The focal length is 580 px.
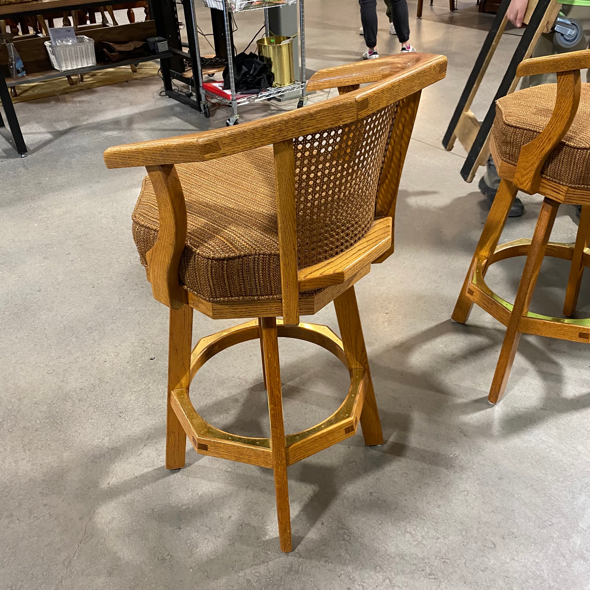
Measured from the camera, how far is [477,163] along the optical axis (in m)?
2.44

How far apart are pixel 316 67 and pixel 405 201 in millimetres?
2592

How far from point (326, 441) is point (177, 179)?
27.2 inches

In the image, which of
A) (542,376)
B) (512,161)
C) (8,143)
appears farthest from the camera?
(8,143)

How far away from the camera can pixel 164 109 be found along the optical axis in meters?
4.15

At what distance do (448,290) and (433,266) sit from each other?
0.17m

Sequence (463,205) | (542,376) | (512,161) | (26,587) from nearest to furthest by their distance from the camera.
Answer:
(26,587), (512,161), (542,376), (463,205)

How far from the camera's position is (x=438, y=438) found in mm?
1595

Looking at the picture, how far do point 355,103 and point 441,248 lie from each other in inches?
65.6

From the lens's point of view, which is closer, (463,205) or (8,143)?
(463,205)

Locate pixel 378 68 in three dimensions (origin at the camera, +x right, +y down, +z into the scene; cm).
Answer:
(16, -45, 116)

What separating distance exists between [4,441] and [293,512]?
842 millimetres

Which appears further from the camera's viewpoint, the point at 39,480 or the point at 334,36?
the point at 334,36

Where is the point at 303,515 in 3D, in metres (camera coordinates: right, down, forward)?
(0.02, 0.53, 1.41)

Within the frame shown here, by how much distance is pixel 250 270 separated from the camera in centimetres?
101

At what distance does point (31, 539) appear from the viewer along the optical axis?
4.48ft

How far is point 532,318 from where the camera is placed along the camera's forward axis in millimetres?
1606

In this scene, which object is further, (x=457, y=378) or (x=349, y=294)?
(x=457, y=378)

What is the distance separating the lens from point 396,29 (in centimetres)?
494

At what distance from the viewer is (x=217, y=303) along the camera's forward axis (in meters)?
1.06

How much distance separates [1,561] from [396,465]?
3.16ft

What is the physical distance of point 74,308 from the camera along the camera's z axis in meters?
2.16

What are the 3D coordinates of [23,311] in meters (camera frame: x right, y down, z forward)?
(-1.00, 0.06, 2.16)
